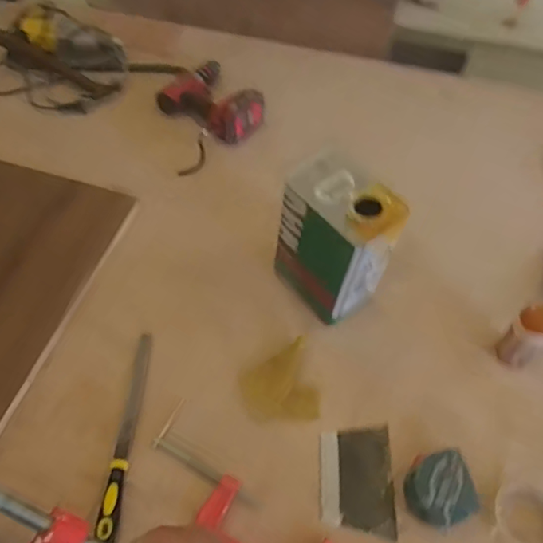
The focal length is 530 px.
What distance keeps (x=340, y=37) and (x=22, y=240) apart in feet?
4.001

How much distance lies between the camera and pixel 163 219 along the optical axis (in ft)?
3.031

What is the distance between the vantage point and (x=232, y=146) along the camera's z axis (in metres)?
1.067

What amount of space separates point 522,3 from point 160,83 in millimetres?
1401

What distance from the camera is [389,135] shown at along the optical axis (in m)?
0.945

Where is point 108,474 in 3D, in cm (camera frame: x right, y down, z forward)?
(-21.7, 27.0, 69.7)

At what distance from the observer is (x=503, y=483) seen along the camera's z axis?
0.718m

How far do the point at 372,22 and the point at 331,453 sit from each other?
1400 mm

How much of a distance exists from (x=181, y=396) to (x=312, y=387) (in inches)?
7.61

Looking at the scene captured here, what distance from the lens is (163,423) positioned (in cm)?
74.9

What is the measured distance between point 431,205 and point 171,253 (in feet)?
1.501

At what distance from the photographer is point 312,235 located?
81.4 centimetres

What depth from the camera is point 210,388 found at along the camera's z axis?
77.7cm

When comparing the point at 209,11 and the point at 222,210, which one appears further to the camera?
the point at 209,11

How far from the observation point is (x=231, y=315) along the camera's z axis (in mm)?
829

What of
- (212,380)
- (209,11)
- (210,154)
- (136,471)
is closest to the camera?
(136,471)

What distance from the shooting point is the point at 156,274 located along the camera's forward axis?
0.862m

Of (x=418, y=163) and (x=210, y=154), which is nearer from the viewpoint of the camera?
(x=418, y=163)

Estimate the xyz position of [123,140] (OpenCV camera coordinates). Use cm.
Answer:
(-33.5, -29.7, 117.3)

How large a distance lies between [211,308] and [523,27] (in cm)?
168.5

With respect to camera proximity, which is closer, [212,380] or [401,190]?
[212,380]

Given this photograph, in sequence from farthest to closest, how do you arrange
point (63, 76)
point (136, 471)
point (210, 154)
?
1. point (63, 76)
2. point (210, 154)
3. point (136, 471)

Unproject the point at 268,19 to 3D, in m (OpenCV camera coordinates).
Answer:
(-0.010, -0.789, 1.627)
